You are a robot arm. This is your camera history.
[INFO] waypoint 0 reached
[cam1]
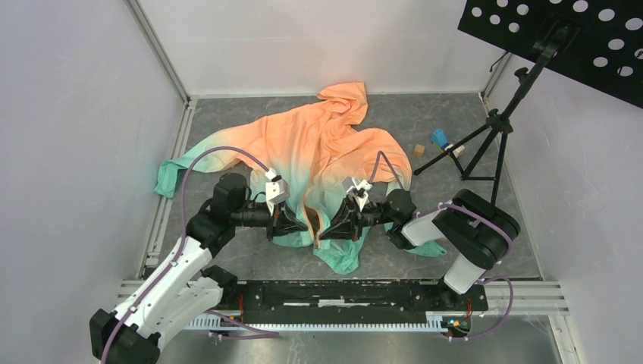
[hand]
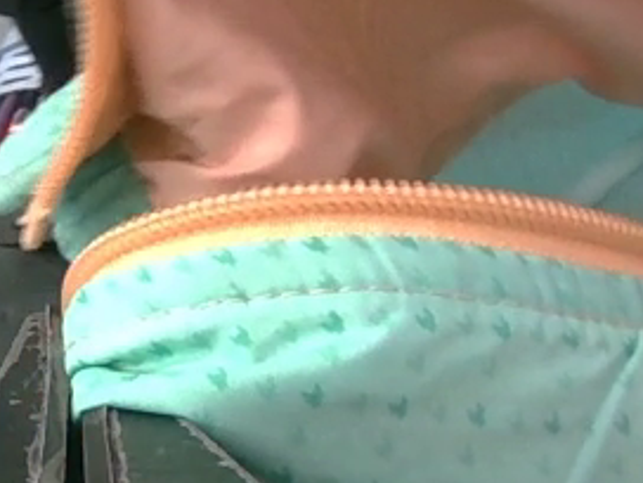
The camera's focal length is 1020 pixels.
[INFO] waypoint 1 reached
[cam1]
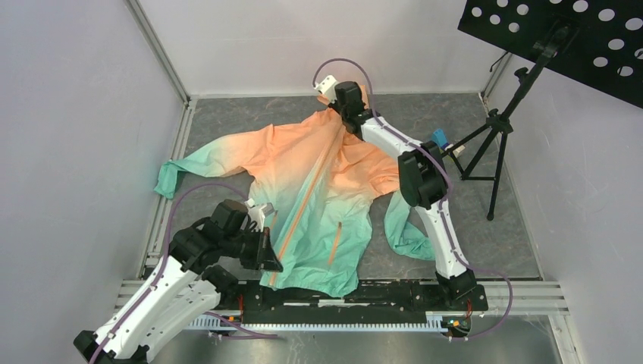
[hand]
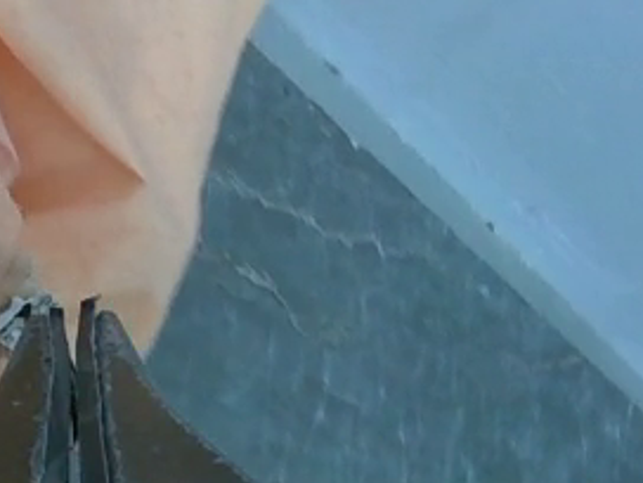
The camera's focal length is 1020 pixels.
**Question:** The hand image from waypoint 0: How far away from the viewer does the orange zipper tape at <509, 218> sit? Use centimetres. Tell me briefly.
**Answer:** Estimated at 11.9 cm.

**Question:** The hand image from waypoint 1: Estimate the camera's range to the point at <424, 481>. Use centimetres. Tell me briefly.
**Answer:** Depth: 38.9 cm.

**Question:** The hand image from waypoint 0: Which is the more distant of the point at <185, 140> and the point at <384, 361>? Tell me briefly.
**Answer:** The point at <185, 140> sits farther back.

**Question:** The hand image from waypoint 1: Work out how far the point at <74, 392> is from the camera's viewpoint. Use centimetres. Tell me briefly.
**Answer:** About 10.8 cm from the camera.

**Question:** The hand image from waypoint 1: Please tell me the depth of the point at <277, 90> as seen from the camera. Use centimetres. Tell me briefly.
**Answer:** The point at <277, 90> sits about 34.0 cm away.

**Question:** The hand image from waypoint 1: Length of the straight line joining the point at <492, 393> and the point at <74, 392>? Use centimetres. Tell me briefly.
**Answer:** About 33.4 cm.

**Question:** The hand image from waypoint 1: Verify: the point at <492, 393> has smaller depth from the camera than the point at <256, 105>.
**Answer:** No.

